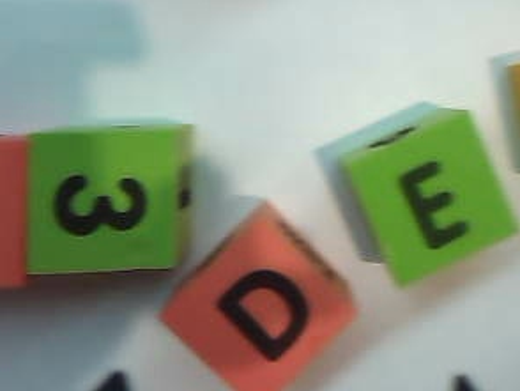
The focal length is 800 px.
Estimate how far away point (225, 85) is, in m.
0.34
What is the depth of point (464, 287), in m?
0.35
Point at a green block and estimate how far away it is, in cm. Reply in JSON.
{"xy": [110, 188], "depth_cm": 28.2}
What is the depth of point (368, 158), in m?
0.29
